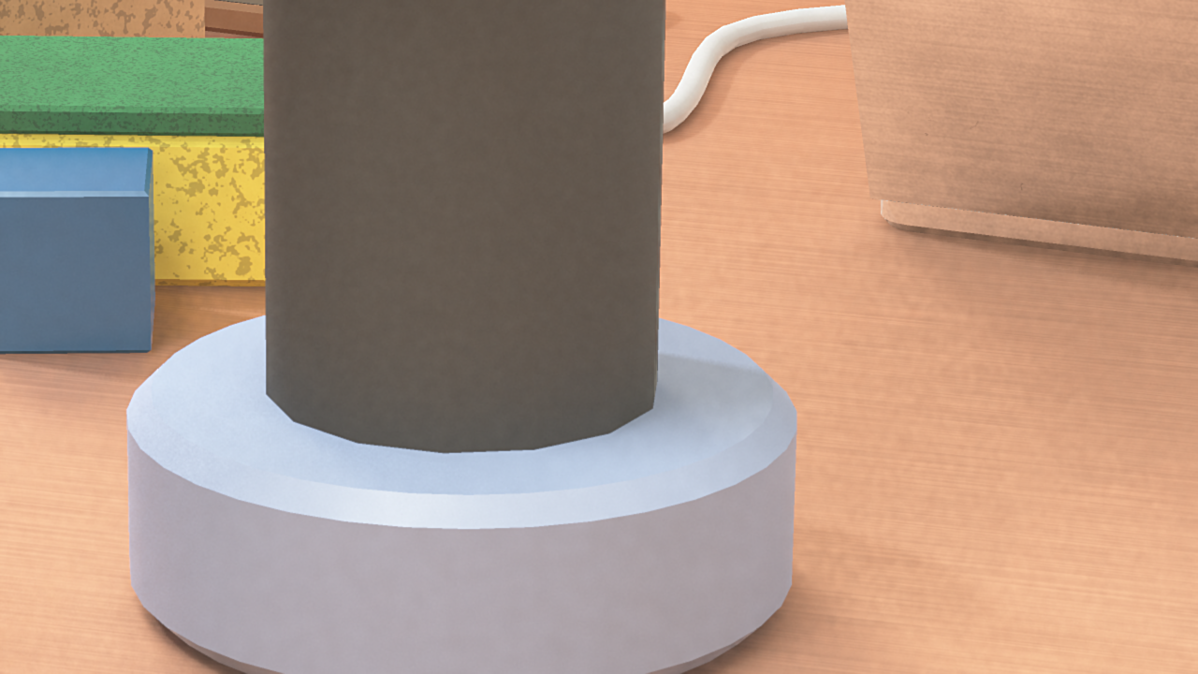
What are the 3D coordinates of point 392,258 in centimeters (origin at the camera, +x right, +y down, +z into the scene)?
(-3.2, -1.2, 66.0)

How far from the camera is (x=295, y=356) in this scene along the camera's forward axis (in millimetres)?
676

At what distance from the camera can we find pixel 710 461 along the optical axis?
0.67 m

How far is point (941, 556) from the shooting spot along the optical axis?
72.6 centimetres

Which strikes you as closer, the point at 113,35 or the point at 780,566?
the point at 780,566

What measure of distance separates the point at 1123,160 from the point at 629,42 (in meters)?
0.24

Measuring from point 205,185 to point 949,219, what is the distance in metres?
0.16

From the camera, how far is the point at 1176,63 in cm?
85.3

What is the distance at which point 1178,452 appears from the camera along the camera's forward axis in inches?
30.64

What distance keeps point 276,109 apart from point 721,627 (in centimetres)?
10.8

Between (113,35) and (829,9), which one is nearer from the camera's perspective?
(113,35)

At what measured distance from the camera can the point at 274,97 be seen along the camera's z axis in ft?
2.20

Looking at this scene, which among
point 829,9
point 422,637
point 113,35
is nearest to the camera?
point 422,637

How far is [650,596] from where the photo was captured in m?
0.66

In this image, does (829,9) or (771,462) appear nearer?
(771,462)

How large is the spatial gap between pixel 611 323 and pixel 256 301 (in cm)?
19.6

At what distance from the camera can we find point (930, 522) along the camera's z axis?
74.1 centimetres

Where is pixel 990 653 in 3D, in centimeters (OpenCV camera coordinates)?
(6.3, 5.1, 68.5)

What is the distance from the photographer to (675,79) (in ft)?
3.38

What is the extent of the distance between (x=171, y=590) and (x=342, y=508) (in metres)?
0.04

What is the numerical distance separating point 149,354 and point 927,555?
0.17 metres

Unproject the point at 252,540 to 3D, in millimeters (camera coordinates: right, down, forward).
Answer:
(-54, 31, 658)

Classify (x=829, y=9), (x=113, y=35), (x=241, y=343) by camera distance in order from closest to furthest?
(x=241, y=343) < (x=113, y=35) < (x=829, y=9)
